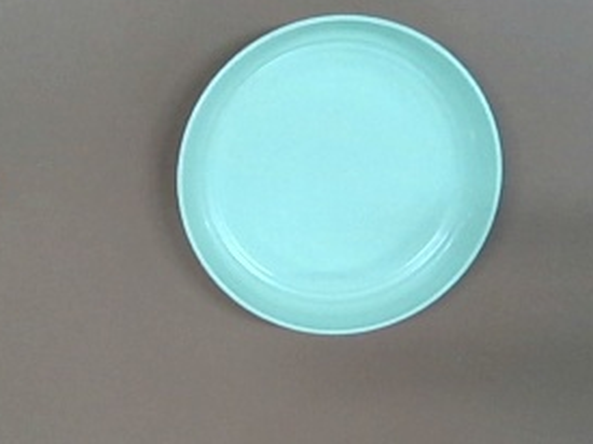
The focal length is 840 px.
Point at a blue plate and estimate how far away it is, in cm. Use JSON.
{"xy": [339, 158], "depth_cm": 52.8}
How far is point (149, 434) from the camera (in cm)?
59.3
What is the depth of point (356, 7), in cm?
50.5
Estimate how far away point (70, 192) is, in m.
0.541
